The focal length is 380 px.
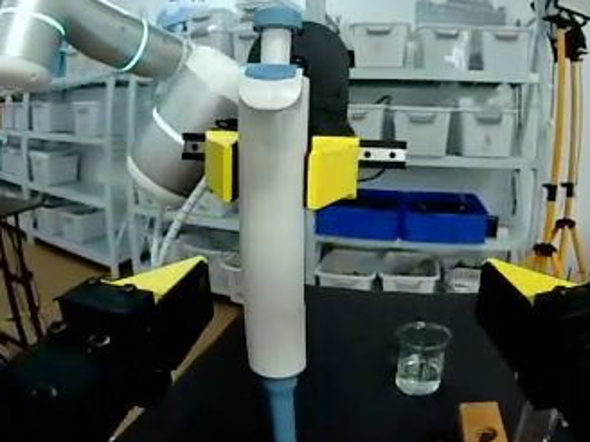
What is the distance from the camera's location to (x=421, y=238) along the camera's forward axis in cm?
176.2

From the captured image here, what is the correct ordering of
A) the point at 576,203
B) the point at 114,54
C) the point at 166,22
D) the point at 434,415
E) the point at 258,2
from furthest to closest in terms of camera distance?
the point at 166,22 > the point at 576,203 > the point at 258,2 > the point at 114,54 > the point at 434,415

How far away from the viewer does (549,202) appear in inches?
57.88

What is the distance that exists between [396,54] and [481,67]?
46.2 cm

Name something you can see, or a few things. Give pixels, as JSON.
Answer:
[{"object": "pipette", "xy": [272, 252]}, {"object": "beaker", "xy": [425, 360]}]

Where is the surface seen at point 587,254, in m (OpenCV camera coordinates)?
(1.947, 0.354, 2.038)

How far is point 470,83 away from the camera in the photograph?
1864mm

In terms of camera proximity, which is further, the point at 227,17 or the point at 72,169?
the point at 72,169

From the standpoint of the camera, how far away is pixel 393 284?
1879mm

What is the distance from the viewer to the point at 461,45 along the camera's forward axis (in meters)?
1.573

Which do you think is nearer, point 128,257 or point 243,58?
point 243,58

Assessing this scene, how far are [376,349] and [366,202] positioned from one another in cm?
172.4

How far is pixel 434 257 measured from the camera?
2.132m

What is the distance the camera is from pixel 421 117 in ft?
5.252

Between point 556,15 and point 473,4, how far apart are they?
0.850 m

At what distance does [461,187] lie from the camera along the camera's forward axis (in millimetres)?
2192

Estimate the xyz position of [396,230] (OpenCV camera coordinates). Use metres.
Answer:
(0.487, 0.056, 1.800)

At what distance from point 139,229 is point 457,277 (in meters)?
2.033
